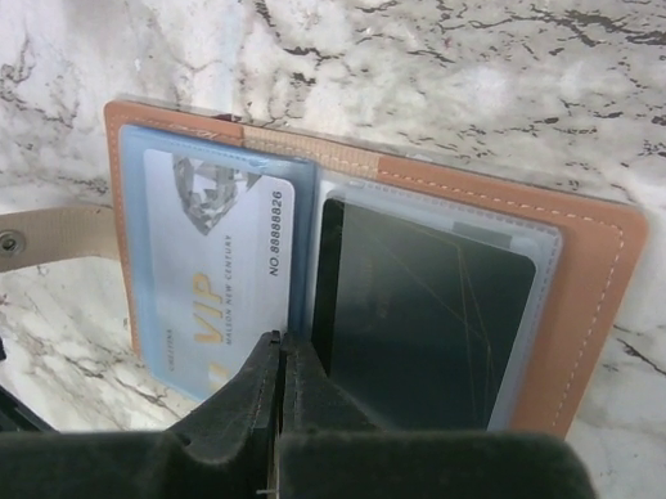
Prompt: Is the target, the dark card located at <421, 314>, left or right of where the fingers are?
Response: right

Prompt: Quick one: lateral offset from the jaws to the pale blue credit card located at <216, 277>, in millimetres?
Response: 23 mm left

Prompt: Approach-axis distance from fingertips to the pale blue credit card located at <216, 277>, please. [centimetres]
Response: 2.0 cm

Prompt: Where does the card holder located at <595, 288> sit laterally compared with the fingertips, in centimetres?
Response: 6.6 cm right

